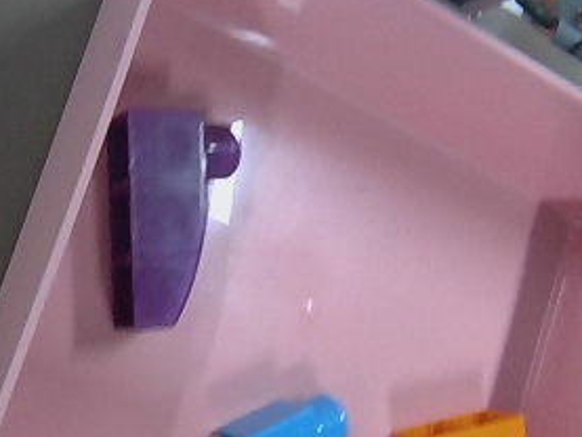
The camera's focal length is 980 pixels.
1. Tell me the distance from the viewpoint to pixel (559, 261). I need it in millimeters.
594 millimeters
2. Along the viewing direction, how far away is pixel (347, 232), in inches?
20.5 inches
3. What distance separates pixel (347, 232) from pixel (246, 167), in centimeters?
6.7 centimeters
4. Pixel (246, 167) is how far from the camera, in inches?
19.5 inches
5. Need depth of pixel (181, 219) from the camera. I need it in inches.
17.3 inches
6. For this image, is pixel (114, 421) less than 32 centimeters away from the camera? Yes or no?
no
